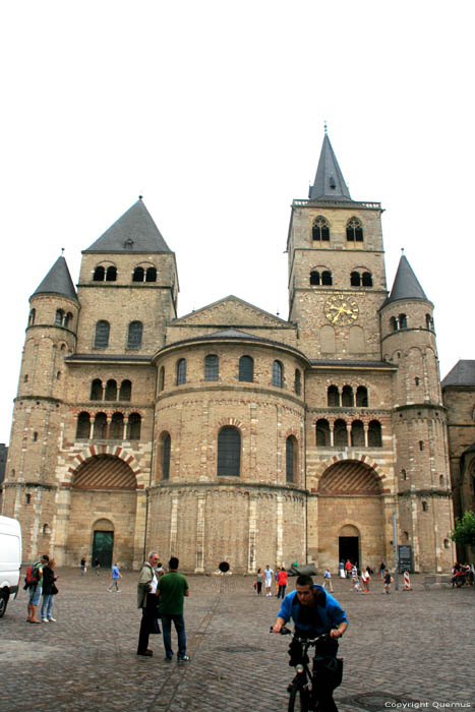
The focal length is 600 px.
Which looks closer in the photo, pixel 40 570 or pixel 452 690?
pixel 452 690

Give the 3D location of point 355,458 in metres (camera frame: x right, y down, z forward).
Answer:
(8.09, 7.01, 41.38)

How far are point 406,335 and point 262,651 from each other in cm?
3450

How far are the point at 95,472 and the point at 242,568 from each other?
529 inches

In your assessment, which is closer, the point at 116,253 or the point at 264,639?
the point at 264,639

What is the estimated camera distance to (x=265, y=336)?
43.6 meters

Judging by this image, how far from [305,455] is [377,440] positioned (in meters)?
5.47

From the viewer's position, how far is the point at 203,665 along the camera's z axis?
1013cm

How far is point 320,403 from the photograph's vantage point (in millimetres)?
42438

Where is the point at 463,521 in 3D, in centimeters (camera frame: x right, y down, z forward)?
(1267, 927, 3384)

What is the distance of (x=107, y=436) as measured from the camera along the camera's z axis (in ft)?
136

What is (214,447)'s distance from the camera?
36.4m

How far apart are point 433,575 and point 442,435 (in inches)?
365

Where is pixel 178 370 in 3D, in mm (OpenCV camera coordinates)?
(-3862, 965, 39500)

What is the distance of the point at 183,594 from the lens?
35.4 ft

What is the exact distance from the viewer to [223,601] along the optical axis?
22.8 m

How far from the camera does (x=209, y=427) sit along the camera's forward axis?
3669 centimetres

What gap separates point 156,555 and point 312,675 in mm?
6141

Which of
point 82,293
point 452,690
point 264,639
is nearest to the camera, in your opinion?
point 452,690

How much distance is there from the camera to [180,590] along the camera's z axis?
10.6 meters

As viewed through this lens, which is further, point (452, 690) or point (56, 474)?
point (56, 474)

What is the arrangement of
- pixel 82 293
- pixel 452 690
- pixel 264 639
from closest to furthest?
pixel 452 690 < pixel 264 639 < pixel 82 293

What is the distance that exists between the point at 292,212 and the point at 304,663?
48381 millimetres
